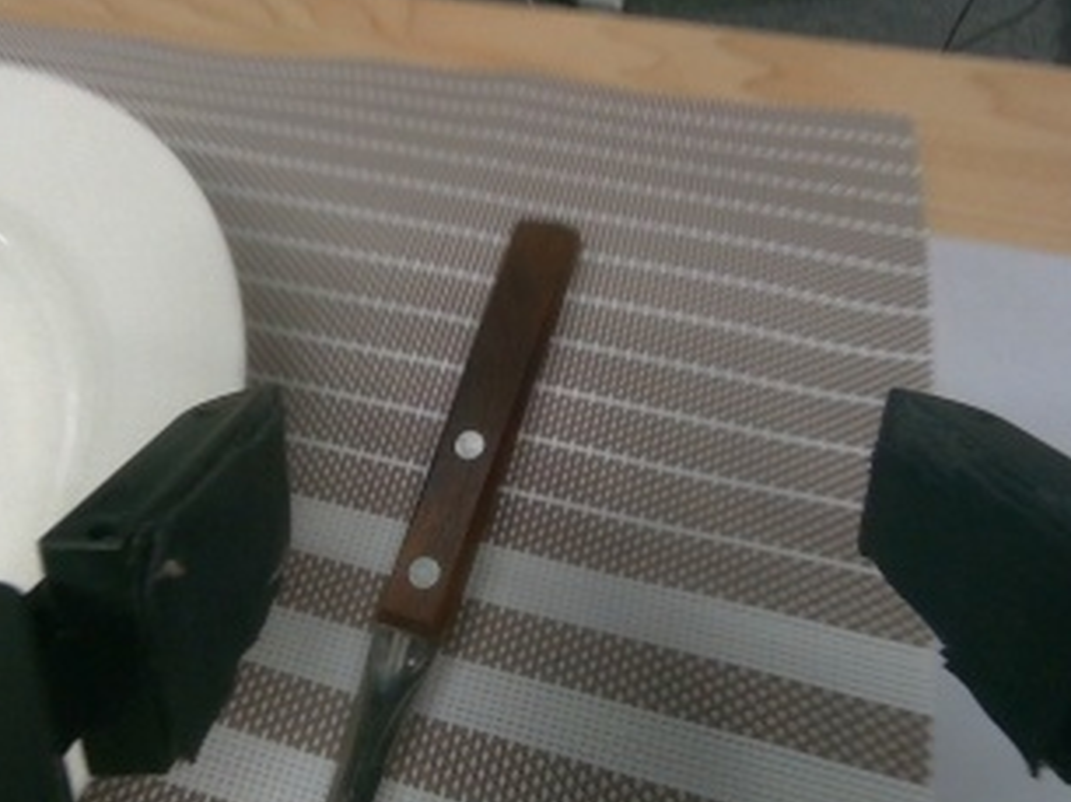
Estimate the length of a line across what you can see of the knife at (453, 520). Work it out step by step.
Real size ≈ 1.4 cm
Edge pixels: (419, 508), (485, 532)
Apparent size = √((485 - 419)² + (532 - 508)²) = 70 px
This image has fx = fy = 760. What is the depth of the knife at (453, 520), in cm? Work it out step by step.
Distance = focal length · real size / apparent size = 760 · 1.4 / 70 = 15.2 cm
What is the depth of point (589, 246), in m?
0.189
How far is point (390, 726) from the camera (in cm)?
13.5
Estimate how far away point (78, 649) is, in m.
0.068
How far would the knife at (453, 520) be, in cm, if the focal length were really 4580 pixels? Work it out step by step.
Distance = focal length · real size / apparent size = 4580 · 1.4 / 70 = 91.6 cm
